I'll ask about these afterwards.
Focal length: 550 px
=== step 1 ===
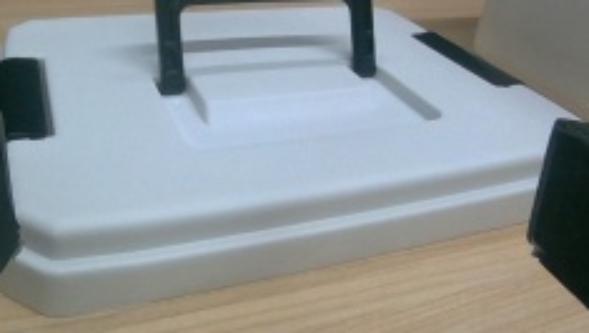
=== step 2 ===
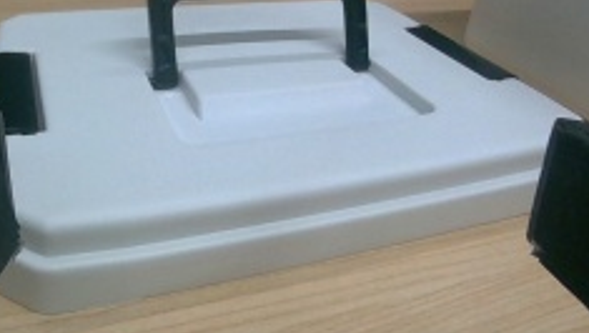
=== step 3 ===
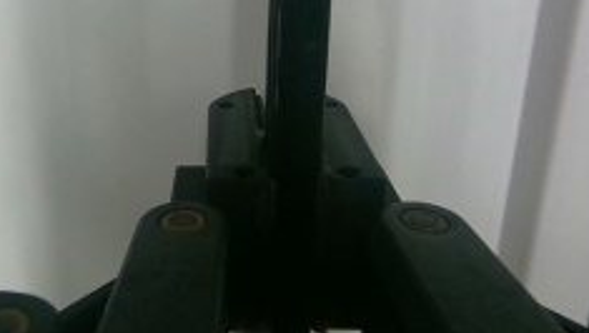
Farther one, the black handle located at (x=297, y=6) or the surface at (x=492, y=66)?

the surface at (x=492, y=66)

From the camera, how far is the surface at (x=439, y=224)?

about 3 inches

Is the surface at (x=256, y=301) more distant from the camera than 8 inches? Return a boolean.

false

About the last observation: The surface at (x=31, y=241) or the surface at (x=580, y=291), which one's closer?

the surface at (x=580, y=291)

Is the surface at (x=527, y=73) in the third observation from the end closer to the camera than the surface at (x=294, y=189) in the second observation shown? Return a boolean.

false

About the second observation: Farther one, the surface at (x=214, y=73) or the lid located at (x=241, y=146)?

the surface at (x=214, y=73)

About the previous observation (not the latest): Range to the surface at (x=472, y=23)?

about 15 inches

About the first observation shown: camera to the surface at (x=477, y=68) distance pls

about 11 inches

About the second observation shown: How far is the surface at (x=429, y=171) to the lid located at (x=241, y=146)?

about 3 inches

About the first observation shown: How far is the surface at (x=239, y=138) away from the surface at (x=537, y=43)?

about 8 inches

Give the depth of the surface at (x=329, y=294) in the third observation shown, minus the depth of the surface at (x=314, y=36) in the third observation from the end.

-8 inches

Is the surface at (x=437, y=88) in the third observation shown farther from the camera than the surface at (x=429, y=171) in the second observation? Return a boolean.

true

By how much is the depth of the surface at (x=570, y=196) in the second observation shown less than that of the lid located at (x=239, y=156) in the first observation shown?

4 inches

